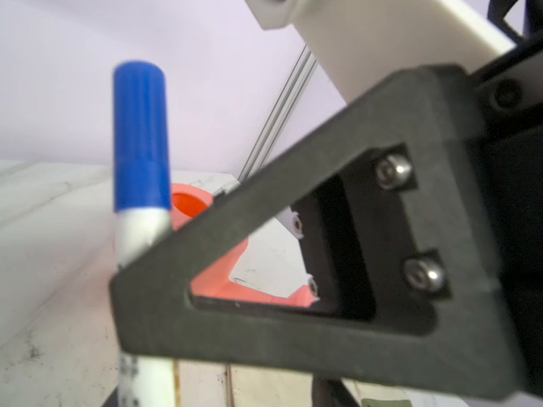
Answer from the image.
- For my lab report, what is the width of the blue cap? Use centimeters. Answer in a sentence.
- I'd put it at 1.2 centimetres.
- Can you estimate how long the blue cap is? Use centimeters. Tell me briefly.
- About 3.3 centimetres.
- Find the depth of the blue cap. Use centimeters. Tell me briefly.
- 7.4 centimetres or so.
